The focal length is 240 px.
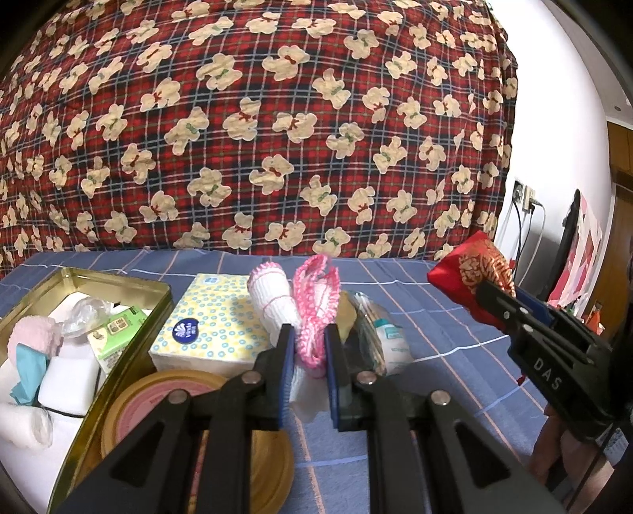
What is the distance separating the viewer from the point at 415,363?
0.770 ft

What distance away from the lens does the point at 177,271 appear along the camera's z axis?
0.35 m

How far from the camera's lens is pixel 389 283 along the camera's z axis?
41.2cm

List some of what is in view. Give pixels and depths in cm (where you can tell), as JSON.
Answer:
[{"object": "pink-and-white crocheted cloth", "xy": [317, 301], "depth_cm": 13.7}, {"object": "gold tin box", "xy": [156, 295]}]

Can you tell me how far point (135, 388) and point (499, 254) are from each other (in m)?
0.28

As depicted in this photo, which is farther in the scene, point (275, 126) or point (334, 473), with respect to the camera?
point (275, 126)

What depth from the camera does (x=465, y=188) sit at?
48.4 centimetres

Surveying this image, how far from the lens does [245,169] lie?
375 millimetres

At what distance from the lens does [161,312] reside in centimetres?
19.0

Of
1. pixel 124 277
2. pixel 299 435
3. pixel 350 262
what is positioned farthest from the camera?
pixel 350 262

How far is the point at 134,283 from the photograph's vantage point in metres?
0.22

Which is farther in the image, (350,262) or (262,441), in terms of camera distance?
(350,262)

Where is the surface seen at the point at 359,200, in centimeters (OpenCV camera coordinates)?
(9.9, -13.9, 46.0)

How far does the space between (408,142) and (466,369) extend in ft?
1.40

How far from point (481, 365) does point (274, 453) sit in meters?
0.27

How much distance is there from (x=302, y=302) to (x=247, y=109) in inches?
13.80

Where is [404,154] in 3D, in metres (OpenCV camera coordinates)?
(0.195, -0.238, 0.430)

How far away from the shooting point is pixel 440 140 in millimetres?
419
